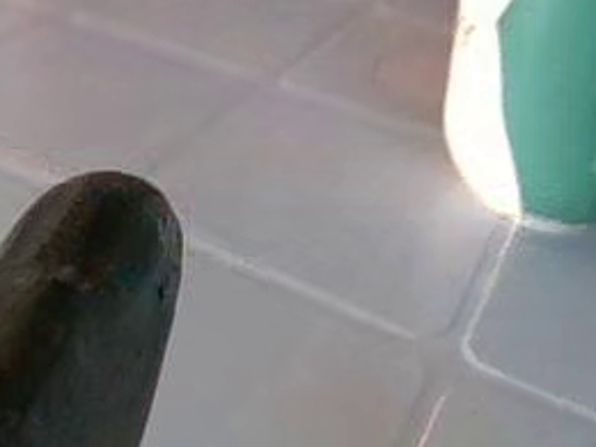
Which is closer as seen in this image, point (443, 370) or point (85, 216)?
point (85, 216)

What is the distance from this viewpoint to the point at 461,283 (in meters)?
0.26

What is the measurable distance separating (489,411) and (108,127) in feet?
0.57

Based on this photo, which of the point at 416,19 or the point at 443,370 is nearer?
the point at 443,370

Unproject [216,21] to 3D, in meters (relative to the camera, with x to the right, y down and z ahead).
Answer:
(-0.035, -0.090, 0.417)

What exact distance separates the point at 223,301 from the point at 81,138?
101 millimetres

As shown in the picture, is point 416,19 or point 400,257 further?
point 416,19

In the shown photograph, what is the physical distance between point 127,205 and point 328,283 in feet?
0.54

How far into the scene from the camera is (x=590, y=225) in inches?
10.91

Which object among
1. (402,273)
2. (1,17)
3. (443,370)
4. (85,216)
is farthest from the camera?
(1,17)

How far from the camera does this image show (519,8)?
245 mm

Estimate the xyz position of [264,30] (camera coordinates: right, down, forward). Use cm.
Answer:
(-1.4, -8.5, 40.9)

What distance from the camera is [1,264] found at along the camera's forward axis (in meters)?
0.08

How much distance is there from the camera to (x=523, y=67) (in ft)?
0.82

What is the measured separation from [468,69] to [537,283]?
6.6 cm

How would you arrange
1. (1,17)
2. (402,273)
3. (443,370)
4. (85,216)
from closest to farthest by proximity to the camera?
(85,216) < (443,370) < (402,273) < (1,17)

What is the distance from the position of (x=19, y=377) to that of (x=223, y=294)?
0.583 feet

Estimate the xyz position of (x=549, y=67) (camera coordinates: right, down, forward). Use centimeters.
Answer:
(6.9, -4.3, 24.5)

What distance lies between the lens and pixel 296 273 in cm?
25.6

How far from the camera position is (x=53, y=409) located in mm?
70

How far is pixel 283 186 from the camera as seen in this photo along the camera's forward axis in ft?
0.97

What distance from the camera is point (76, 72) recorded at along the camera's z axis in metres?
0.36

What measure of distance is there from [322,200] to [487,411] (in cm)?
9.8
